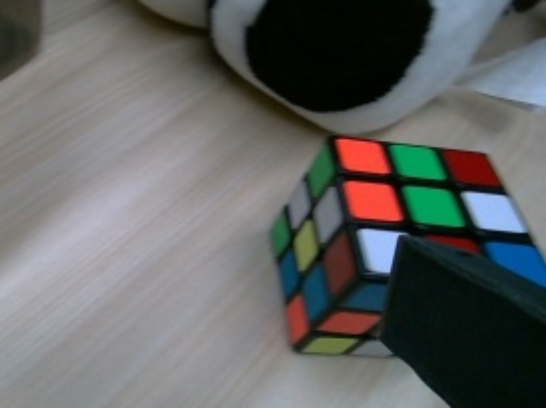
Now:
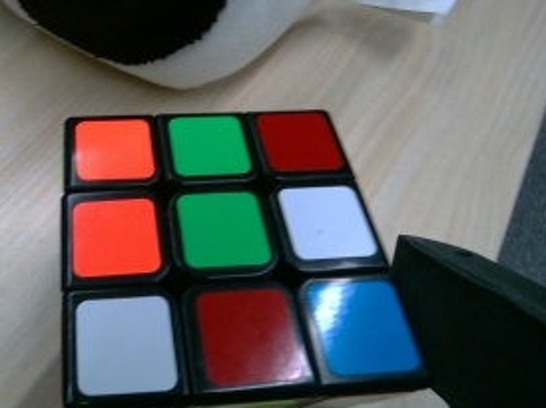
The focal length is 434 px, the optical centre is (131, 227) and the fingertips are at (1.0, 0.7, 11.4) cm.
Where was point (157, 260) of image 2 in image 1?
[400, 215]
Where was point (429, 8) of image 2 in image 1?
[533, 101]
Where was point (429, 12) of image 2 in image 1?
[533, 104]
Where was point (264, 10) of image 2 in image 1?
[422, 88]
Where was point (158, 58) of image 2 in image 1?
[339, 110]
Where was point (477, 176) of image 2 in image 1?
out of view
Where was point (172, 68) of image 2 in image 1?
[346, 118]
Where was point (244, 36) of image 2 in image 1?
[403, 104]
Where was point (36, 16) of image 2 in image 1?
[257, 71]
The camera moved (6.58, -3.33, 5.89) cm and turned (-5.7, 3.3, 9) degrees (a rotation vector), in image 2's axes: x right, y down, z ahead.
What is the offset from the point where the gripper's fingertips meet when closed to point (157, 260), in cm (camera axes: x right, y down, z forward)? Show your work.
Same point in image 1: (400, 215)
Lens distortion: small
Without the rotation = (400, 215) rotated by (5.7, -3.3, -9) degrees = (361, 133)
Shift in x = 361 - 157 = 204 px
Pixels from centre = 361 - 131 = 230 px
Depth = (focal length * move right - pixels from centre * move ahead) / shift = (434 * 6.58 - 230 * 5.89) / 204 = (2855.72 - 1354.7) / 204 = 1501.02 / 204 = 7.4 cm
Right of the camera = (x - centre x) * depth / focal length = (157 - 131) * 7.4 / 434 = 0.4 cm
Down from the camera = (y - centre y) * depth / focal length = (260 - 227) * 7.4 / 434 = 0.6 cm
From the fingertips = (right, down, depth) - fingertips = (0.4, 0.6, 7.4) - (1.0, 0.7, 11.4) = (-0.6, -0.1, -4.0) cm
Between the fingers? maybe
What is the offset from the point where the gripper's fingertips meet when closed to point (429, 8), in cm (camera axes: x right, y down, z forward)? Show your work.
Same point in image 1: (533, 101)
Lens distortion: small
Without the rotation = (533, 101) rotated by (5.7, -3.3, -9) degrees = (477, 0)
Shift in x = 477 - 429 = 48 px
Pixels from centre = 477 - 131 = 346 px
Depth = (focal length * move right - pixels from centre * move ahead) / shift = (434 * 6.58 - 346 * 5.89) / 48 = (2855.72 - 2037.94) / 48 = 817.78 / 48 = 17.0 cm
Right of the camera ~ 11.8 cm
Down from the camera ~ -8.6 cm
From the fingertips = (right, down, depth) - fingertips = (11.8, -8.6, 17.0) - (1.0, 0.7, 11.4) = (10.8, -9.3, 5.6) cm
Between the fingers? no
